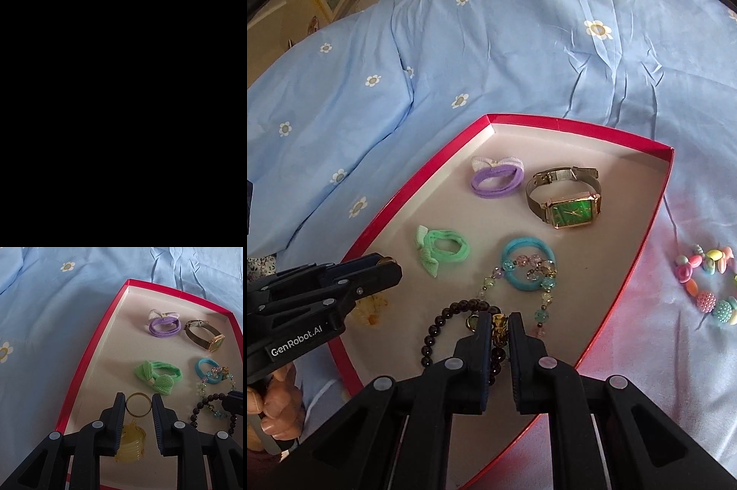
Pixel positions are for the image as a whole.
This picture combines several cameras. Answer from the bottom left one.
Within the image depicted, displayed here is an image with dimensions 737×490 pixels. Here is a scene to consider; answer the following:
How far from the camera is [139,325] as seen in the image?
19.4cm

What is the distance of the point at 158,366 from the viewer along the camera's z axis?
0.515ft

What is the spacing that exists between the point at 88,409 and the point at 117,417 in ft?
0.171

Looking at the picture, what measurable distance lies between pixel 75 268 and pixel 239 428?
0.501 m

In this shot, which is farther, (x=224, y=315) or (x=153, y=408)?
(x=224, y=315)

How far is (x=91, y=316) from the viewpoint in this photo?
22.3cm

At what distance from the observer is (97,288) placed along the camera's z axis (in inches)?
11.01

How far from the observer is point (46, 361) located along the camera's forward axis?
0.176 meters

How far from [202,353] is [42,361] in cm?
22.0

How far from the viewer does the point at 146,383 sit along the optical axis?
5.91 inches

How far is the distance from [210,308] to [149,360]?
17.4 cm

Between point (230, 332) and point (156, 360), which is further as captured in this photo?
point (230, 332)

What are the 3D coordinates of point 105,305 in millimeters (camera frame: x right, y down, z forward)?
(-32, -114, 242)

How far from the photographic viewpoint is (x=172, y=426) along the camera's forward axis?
0.246 feet

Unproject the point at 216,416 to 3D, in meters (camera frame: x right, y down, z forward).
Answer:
(0.106, 0.056, 0.131)

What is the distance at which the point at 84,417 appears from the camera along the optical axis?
0.128 meters

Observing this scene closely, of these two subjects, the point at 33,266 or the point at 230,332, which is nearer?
the point at 230,332

